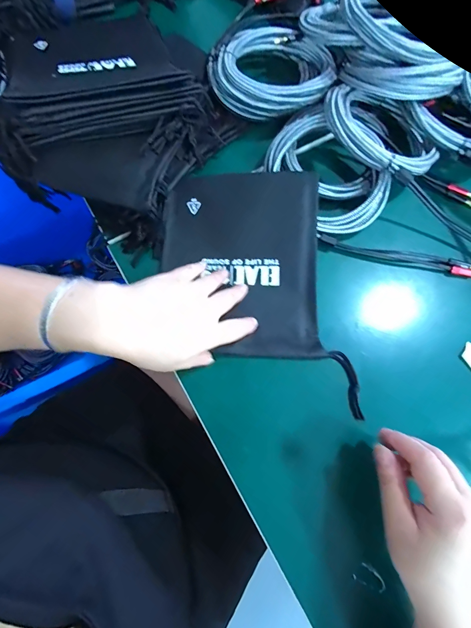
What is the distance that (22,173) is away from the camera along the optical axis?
353mm

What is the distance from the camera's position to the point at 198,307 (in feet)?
0.934

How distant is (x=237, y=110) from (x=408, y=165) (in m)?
0.221

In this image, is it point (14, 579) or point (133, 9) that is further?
point (133, 9)

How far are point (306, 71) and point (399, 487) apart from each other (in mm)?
511

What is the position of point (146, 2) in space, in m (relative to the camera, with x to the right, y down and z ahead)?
(-0.138, -0.483, 0.487)

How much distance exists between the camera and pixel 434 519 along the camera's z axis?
0.222 metres

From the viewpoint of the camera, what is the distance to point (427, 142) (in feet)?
1.282

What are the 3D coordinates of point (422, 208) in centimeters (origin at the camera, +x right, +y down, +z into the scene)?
(23.5, -13.2, 39.5)

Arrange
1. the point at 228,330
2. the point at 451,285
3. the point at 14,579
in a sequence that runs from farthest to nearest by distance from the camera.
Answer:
the point at 451,285 → the point at 228,330 → the point at 14,579

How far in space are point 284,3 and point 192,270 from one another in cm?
47.7

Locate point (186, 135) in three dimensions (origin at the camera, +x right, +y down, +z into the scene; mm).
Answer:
(-58, -212, 372)

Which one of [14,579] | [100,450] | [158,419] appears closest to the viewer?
[14,579]

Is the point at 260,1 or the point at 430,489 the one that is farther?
the point at 260,1

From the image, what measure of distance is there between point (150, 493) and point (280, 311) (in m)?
0.256

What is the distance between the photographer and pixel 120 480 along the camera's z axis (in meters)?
0.390

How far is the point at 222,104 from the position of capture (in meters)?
0.398

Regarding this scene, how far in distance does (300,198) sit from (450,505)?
1.023 feet

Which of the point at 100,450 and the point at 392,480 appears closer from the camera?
the point at 392,480

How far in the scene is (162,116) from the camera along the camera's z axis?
0.356m

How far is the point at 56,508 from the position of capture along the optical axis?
21.9 centimetres

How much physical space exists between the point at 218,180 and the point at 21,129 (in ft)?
0.698

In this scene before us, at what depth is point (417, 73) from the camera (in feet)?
1.161
